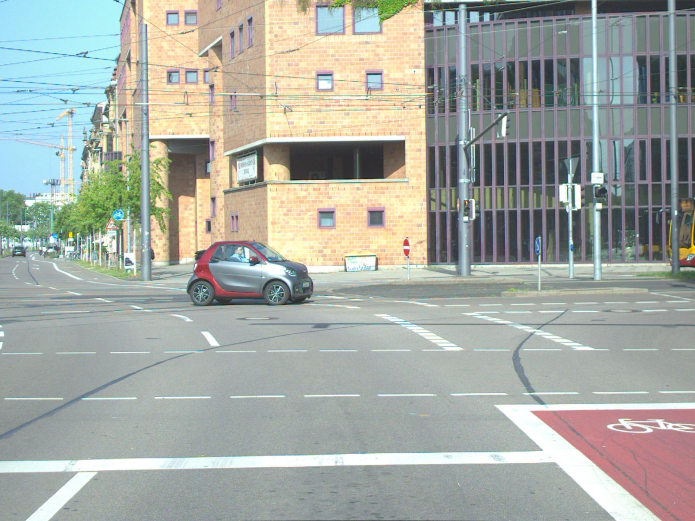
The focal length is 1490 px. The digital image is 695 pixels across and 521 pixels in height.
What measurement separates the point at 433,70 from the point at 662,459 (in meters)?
62.7

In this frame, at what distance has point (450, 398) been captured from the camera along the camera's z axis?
14149 millimetres

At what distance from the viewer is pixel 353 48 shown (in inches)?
2841

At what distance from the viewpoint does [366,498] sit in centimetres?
853

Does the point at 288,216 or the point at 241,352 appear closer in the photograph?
the point at 241,352

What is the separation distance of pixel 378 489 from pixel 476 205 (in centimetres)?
5539

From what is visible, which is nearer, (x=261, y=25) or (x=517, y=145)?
(x=517, y=145)

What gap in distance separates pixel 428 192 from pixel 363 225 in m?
3.54

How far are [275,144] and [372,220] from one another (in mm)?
6718

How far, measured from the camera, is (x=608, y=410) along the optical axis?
1310cm

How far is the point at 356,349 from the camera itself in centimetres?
2041

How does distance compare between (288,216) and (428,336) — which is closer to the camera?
(428,336)

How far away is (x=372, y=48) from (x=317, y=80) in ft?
10.1

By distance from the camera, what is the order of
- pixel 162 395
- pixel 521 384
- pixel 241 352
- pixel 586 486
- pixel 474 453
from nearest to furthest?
pixel 586 486, pixel 474 453, pixel 162 395, pixel 521 384, pixel 241 352

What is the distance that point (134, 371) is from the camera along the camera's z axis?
658 inches

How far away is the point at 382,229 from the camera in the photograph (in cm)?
7225

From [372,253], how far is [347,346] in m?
50.2

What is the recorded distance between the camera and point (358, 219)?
7230 cm

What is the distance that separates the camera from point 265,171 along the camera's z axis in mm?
76939

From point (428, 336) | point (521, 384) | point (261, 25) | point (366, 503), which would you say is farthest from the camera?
point (261, 25)

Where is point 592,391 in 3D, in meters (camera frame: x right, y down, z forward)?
(2.45, 1.30, 14.92)

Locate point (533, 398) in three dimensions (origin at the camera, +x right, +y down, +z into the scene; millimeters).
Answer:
(1753, 1294, 14001)

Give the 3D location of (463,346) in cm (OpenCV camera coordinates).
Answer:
(163, 120, 2091)
